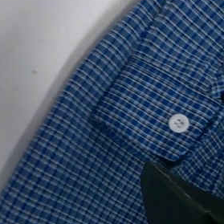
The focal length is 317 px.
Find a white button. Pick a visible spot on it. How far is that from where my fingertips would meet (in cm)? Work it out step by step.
Where the fingertips would meet: pixel (57, 167), depth ≈ 14.9 cm
White button: pixel (178, 124), depth ≈ 21.9 cm
Ahead = object depth - fingertip depth = 21.9 - 14.9 = 7.0 cm
Right of the fingertips ≈ 8.2 cm
Down from the fingertips ≈ -2.2 cm
Straight-line distance = √(ahead² + right² + down²) = √(7.0² + 8.2² + (-2.2)²) = 11.0 cm
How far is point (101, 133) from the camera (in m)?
0.226
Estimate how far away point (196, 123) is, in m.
0.218
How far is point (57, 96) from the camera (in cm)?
22.5
